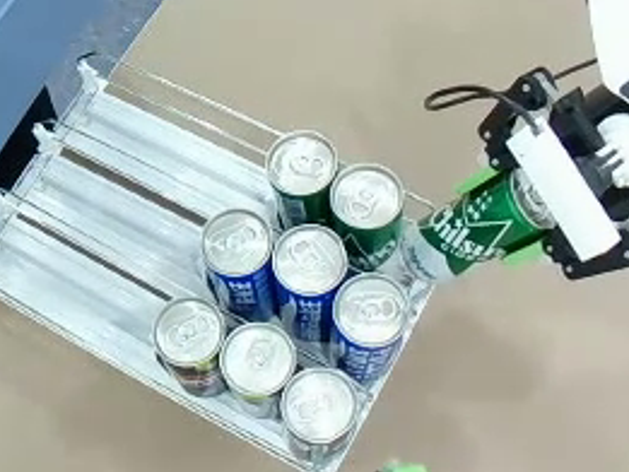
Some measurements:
| depth to the surface at column 442, row 254 | 0.63m |
| the surface at column 328, row 61 z-depth | 0.81m |
| range to the surface at column 244, row 302 | 0.64m |
